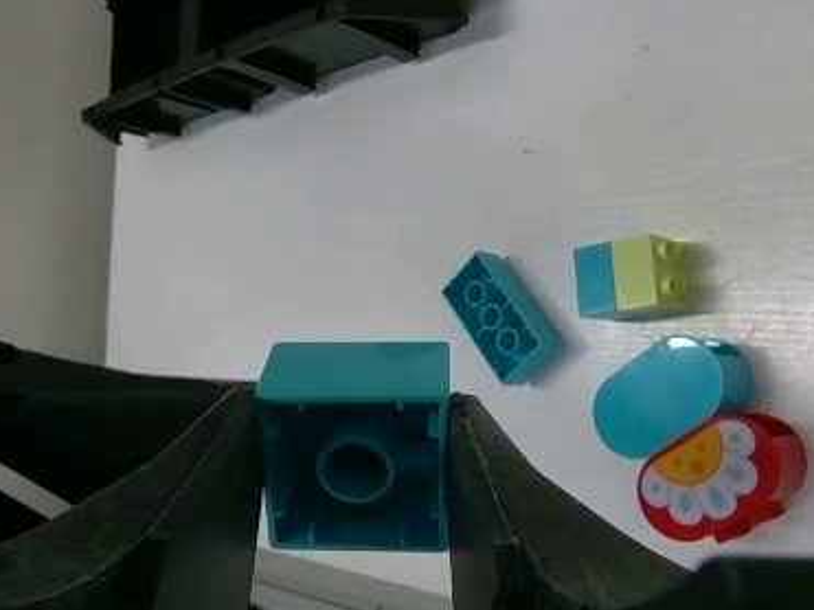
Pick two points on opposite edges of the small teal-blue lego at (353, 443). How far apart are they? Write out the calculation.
Physical span ≈ 3.5 cm
Endpoints: (353, 343), (353, 547)
Apparent span = 547 − 343 = 204 px
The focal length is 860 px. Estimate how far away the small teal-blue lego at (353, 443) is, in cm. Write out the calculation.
Depth = focal length × physical span ÷ apparent span = 860 × 3.5 ÷ 204 = 14.8 cm
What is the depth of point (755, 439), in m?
0.331
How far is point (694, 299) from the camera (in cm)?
38.5
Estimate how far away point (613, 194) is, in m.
0.416
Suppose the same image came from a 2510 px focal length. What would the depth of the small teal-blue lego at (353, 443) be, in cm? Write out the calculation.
Depth = focal length × physical span ÷ apparent span = 2510 × 3.5 ÷ 204 = 43.1 cm
